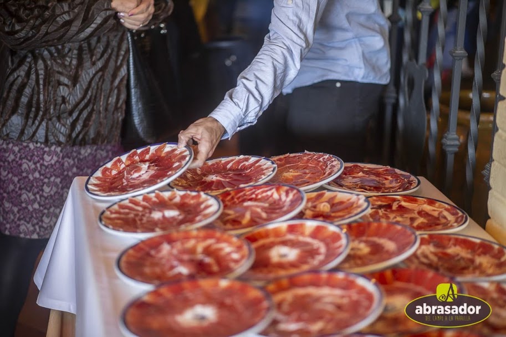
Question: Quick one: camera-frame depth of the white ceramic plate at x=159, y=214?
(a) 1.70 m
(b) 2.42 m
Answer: a

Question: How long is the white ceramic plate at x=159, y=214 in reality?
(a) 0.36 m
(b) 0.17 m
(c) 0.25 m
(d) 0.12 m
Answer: c

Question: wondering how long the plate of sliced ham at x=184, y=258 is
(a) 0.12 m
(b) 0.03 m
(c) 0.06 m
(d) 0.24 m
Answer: d

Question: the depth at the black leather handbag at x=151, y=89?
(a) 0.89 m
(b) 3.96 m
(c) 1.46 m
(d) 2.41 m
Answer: d

